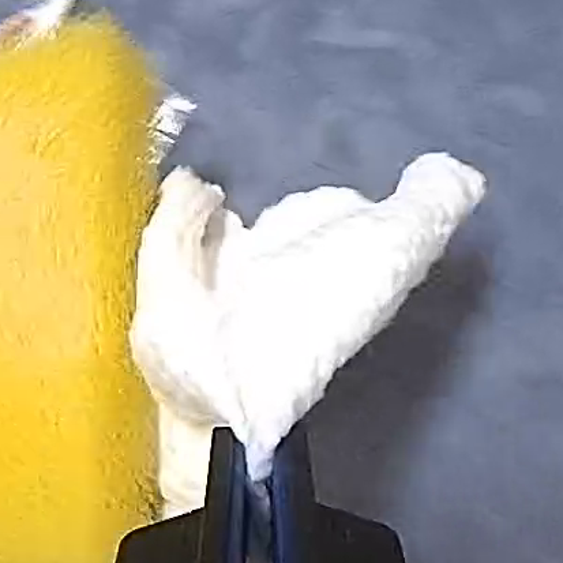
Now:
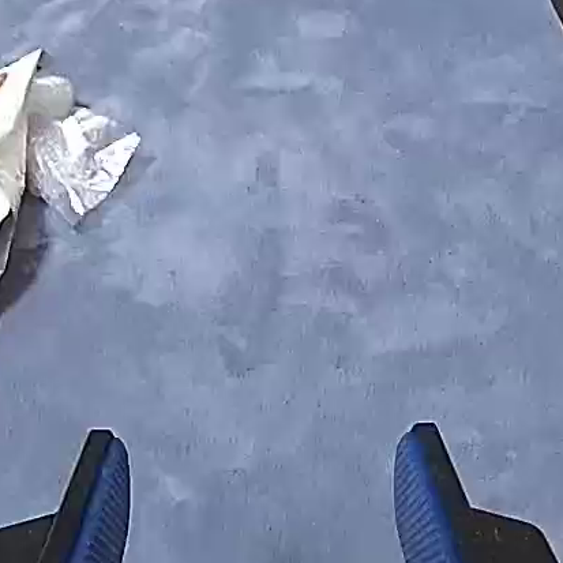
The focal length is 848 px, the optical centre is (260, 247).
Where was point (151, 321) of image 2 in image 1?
hidden
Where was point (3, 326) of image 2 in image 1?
hidden
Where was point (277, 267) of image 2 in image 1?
hidden
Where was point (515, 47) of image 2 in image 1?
out of view
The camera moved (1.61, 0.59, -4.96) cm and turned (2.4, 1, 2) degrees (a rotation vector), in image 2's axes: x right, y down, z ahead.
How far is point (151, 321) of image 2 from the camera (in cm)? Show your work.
Same point in image 1: hidden, so can't triangulate
Estimated depth ≈ 25.7 cm
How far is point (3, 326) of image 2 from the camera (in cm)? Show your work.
Same point in image 1: hidden, so can't triangulate
Estimated depth ≈ 27.1 cm
